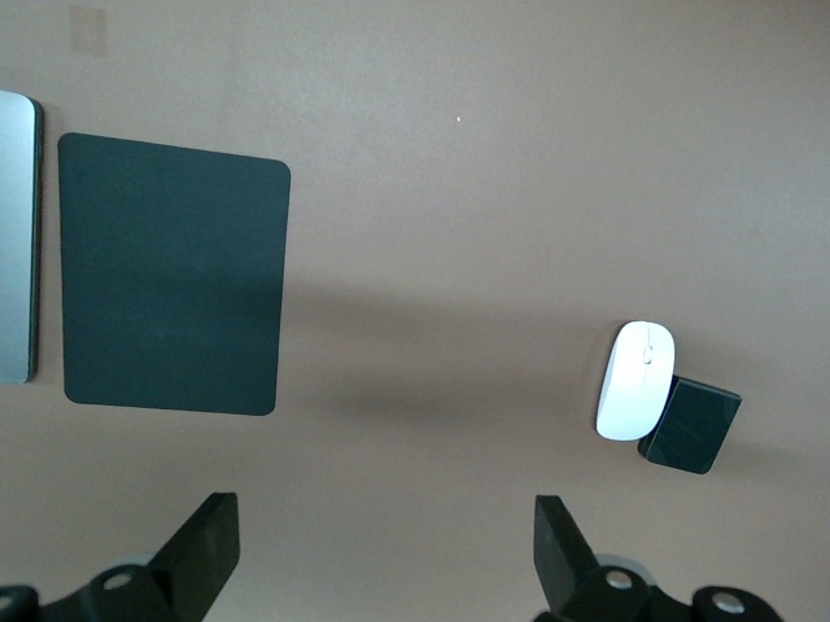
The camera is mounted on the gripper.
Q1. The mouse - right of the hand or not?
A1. Yes

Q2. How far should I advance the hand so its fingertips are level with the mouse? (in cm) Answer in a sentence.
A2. Counting only the direction the gripper points, the mouse is ahead of the jaw tips by 27.2 cm.

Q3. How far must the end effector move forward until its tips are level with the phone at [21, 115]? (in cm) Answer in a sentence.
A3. Projected onto the approach axis, the distance from the fingertips to the phone comes to 19.4 cm.

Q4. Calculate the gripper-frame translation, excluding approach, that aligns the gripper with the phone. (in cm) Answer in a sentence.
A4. Getting the TCP in line with the phone takes 26.3 cm to the left and 18.4 cm up.

